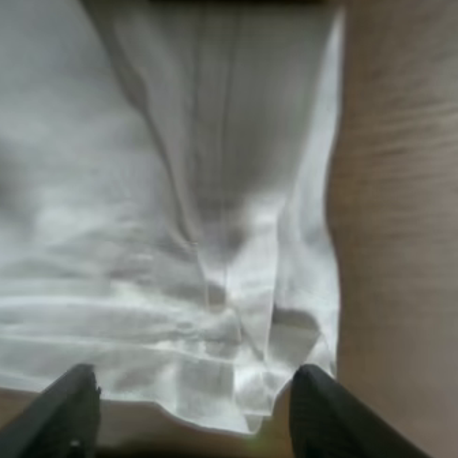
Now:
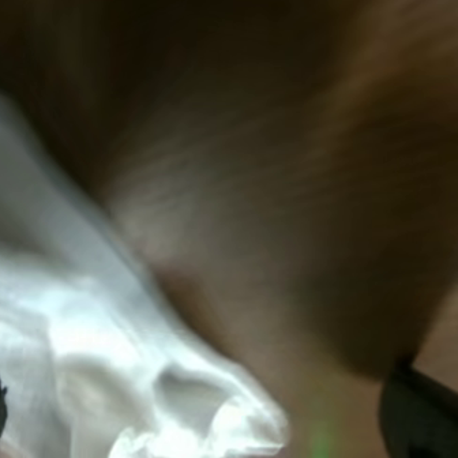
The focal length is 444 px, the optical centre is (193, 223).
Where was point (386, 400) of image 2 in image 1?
on the gripper
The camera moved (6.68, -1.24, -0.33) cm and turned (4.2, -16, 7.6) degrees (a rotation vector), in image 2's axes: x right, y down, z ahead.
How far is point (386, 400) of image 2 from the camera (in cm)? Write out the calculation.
In image 1: it moves with the camera, so can't triangulate
Estimated depth ≈ 9.5 cm
